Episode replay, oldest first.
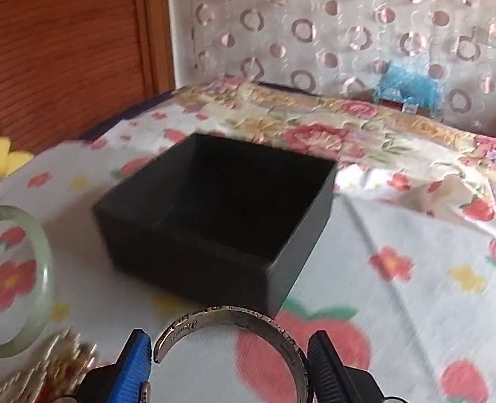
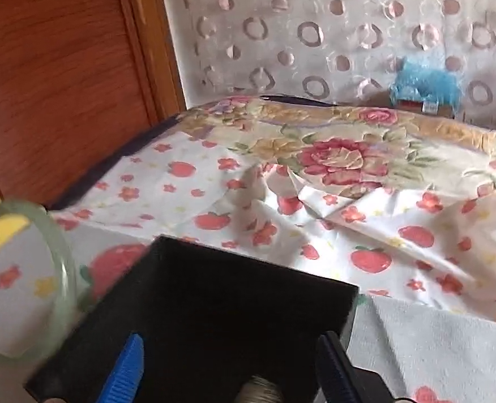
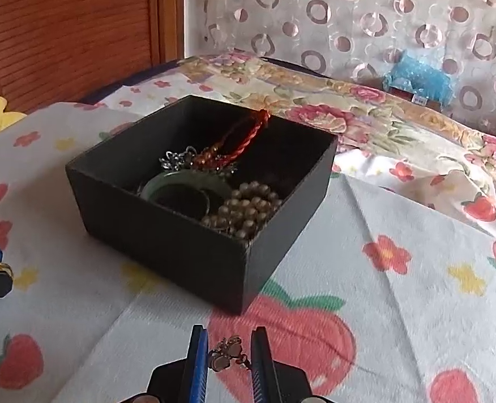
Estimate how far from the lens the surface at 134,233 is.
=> 18.7 cm
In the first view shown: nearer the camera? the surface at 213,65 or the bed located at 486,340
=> the bed located at 486,340
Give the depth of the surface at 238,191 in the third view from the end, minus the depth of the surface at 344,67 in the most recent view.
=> -159.5 cm
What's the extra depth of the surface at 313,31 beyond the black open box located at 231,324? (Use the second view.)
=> 154.1 cm
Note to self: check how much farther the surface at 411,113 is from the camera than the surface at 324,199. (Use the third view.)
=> 87.7 cm
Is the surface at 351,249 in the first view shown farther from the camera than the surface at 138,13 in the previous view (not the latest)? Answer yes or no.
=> no
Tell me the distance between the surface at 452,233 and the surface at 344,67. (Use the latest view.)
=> 188.4 cm
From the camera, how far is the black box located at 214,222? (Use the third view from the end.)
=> 28.1 cm
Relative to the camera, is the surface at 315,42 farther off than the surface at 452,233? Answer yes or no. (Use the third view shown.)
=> yes
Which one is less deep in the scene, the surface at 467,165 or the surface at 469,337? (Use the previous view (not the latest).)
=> the surface at 469,337
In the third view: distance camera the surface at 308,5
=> 176.7 cm
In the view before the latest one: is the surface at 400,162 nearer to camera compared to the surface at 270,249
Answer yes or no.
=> no
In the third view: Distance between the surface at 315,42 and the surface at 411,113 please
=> 98.7 cm
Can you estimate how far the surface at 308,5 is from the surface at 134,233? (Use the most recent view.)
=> 200.3 cm
